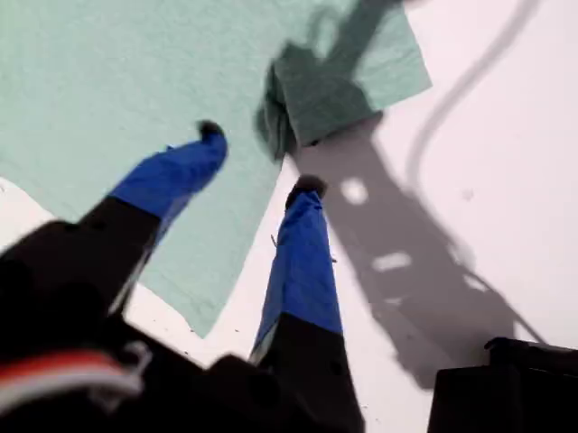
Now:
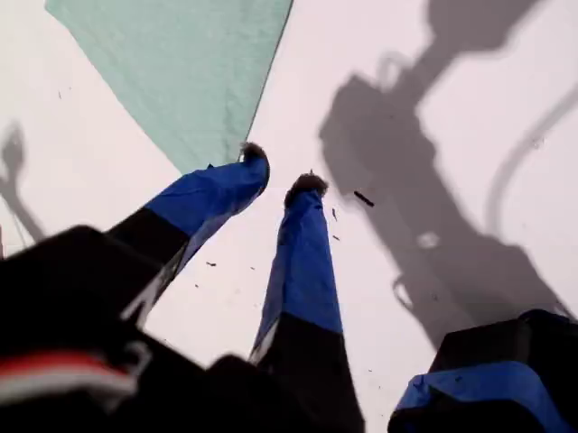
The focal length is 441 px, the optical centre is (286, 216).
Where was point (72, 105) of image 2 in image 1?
[12, 210]
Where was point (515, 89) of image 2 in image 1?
[411, 147]
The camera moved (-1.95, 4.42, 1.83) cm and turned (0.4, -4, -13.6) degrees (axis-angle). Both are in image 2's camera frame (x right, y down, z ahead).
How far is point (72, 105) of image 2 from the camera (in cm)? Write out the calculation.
Same point in image 1: (12, 210)
Lens distortion: small
Corrected for the turn = (12, 210) rotated by (-0.4, 4, 13.6) degrees = (61, 155)
Shift in y = 155 − 105 = 50 px
Pixels from centre = 155 − 216 = -61 px
Depth = (focal length × move down − pixels from centre × move ahead) ÷ shift = (441 × 4.42 − (-61) × 1.83) ÷ 50 = (1949.22 − (-111.63)) ÷ 50 = 2060.85 ÷ 50 = 41.2 cm
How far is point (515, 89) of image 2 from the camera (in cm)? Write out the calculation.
Same point in image 1: (411, 147)
Lens distortion: small
Corrected for the turn = (411, 147) rotated by (-0.4, 4, 13.6) degrees = (457, 184)
Shift in y = 184 − 89 = 95 px
Pixels from centre = 184 − 216 = -32 px
Depth = (focal length × move down − pixels from centre × move ahead) ÷ shift = (441 × 4.42 − (-32) × 1.83) ÷ 95 = (1949.22 − (-58.56)) ÷ 95 = 2007.78 ÷ 95 = 21.1 cm
